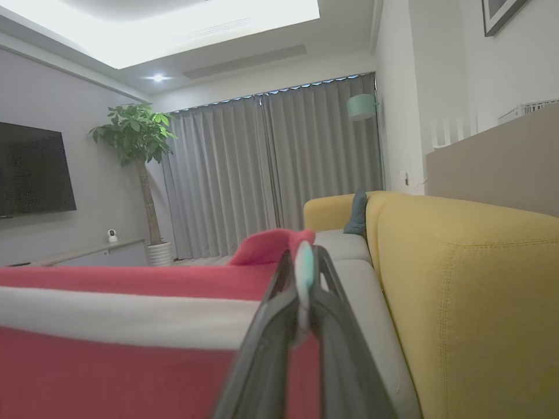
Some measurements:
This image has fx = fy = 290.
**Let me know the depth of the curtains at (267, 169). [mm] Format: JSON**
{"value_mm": 3901}

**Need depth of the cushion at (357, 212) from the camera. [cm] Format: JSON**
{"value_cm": 232.2}

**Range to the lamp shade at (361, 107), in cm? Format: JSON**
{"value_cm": 303.1}

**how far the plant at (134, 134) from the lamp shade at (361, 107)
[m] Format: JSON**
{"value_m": 2.467}

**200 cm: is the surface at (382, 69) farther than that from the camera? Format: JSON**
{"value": true}

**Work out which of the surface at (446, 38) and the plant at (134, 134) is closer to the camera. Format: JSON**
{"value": "surface at (446, 38)"}

